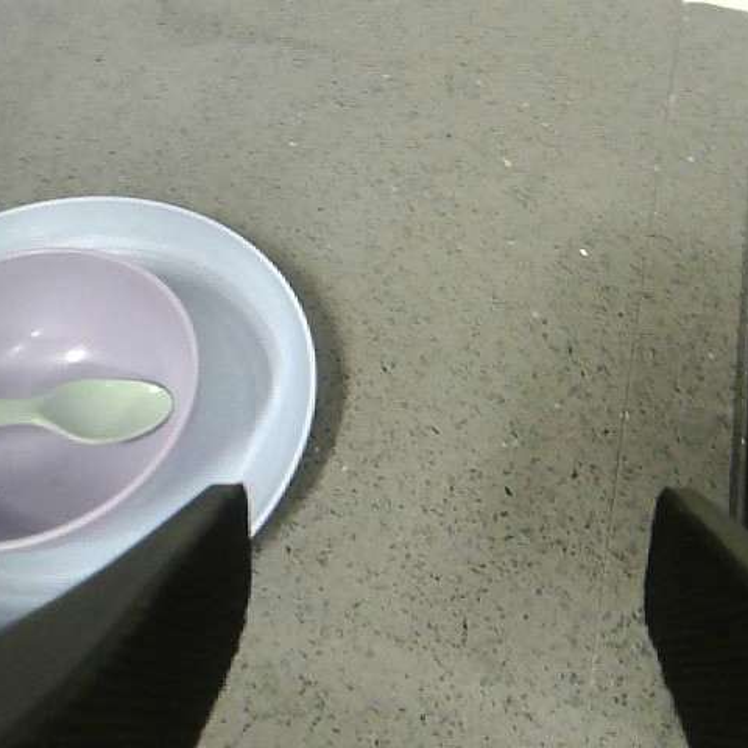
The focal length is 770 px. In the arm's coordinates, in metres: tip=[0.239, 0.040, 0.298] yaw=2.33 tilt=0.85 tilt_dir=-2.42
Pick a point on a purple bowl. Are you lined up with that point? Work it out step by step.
Purple bowl: at (47, 318)
Going straight down, the gripper lands at: (416, 669)
Offset right in the image ≈ -0.174 m
Offset up in the image ≈ 0.148 m
Image right, in the arm's axes = (cos(yaw), sin(yaw)) = (cos(2.33), sin(2.33)) = (-0.688, 0.725)
Image up, in the arm's axes = (-sin(yaw), cos(yaw)) = (-0.725, -0.688)
Move = offset right × image right + offset up × image up = -0.174 × (-0.688, 0.725) + 0.148 × (-0.725, -0.688) = (0.012, -0.228) m
Goal = tip + move = (0.239, 0.040) + (0.012, -0.228) = (0.251, -0.188) m
Distance to move = √(0.012² + (-0.228)²) = 0.228 m
Lined up (within 0.02 m)? 0.228 ≥ 0.02, so no
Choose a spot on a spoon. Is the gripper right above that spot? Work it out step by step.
Spoon: at (92, 412)
Going straight down, the gripper lands at: (416, 669)
Offset right in the image ≈ -0.146 m
Offset up in the image ≈ 0.104 m
Image right, in the arm's axes = (cos(yaw), sin(yaw)) = (cos(2.33), sin(2.33)) = (-0.688, 0.725)
Image up, in the arm's axes = (-sin(yaw), cos(yaw)) = (-0.725, -0.688)
Move = offset right × image right + offset up × image up = -0.146 × (-0.688, 0.725) + 0.104 × (-0.725, -0.688) = (0.025, -0.177) m
Goal = tip + move = (0.239, 0.040) + (0.025, -0.177) = (0.264, -0.137) m
Distance to move = √(0.025² + (-0.177)²) = 0.179 m
Lined up (within 0.02 m)? 0.179 ≥ 0.02, so no
